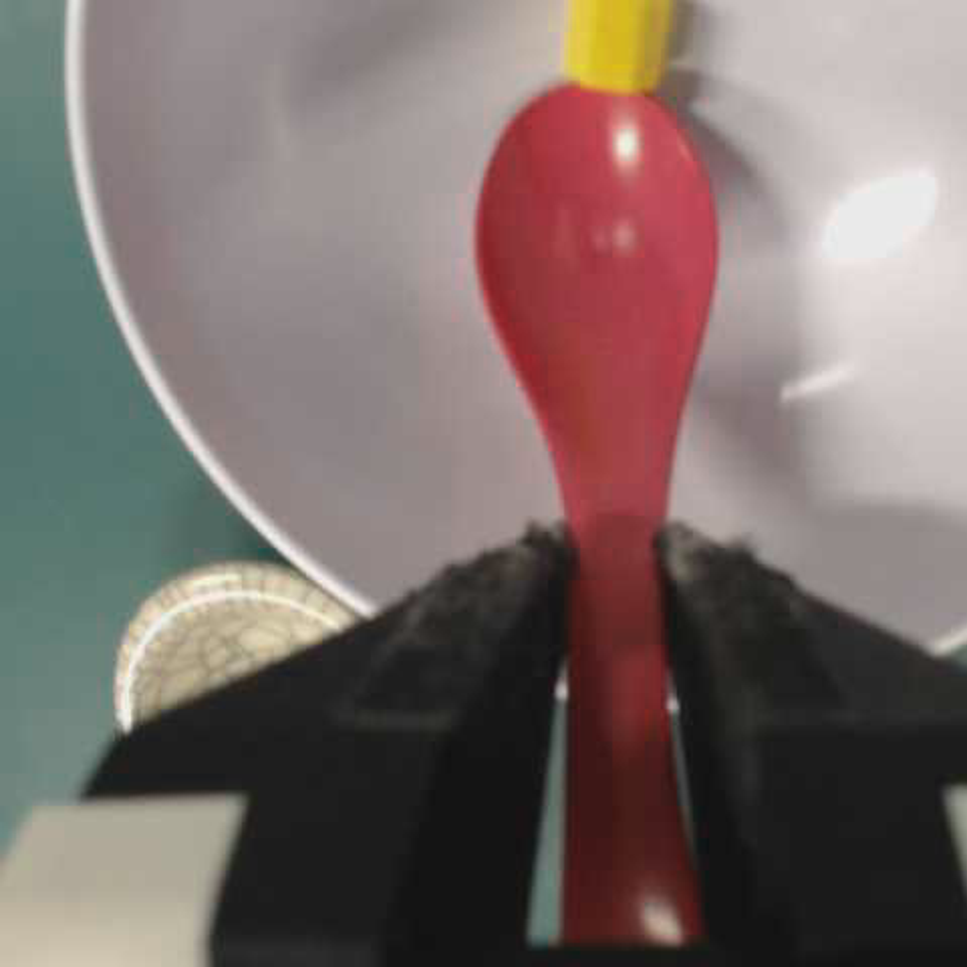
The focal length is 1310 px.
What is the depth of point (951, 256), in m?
0.209
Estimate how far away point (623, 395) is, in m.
0.175
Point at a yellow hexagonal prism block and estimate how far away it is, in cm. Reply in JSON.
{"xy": [617, 41], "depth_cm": 19.1}
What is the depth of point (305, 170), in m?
0.204
